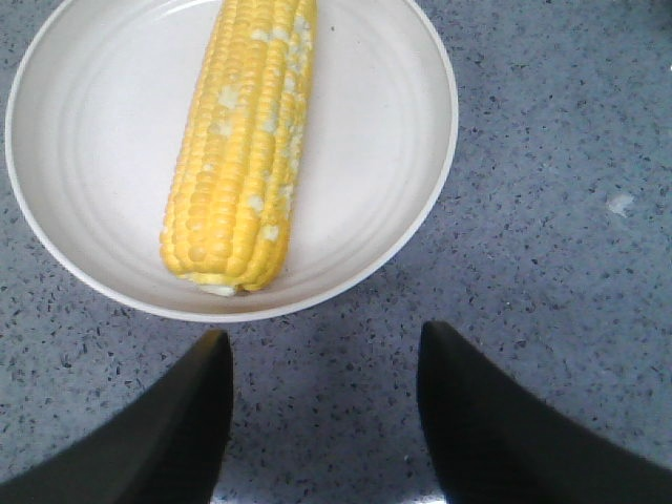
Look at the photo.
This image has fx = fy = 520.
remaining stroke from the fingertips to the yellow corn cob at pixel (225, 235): 2.6 inches
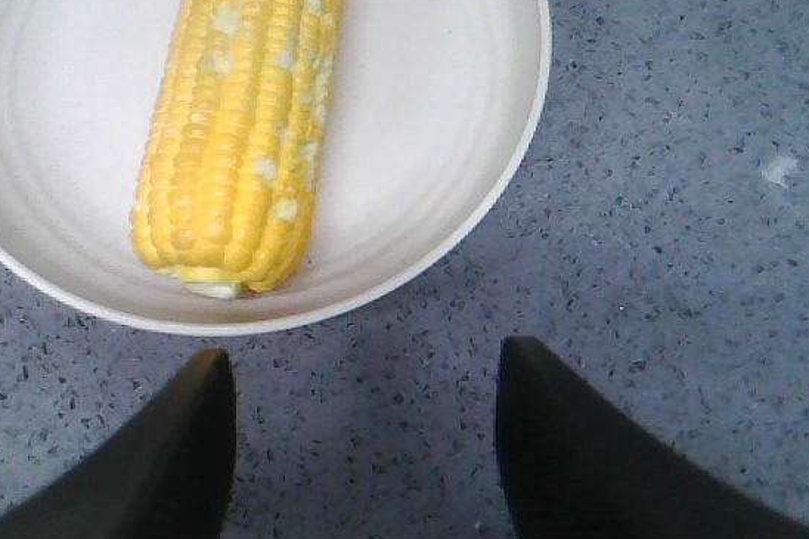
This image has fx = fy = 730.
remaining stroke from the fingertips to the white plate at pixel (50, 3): 6.2 inches
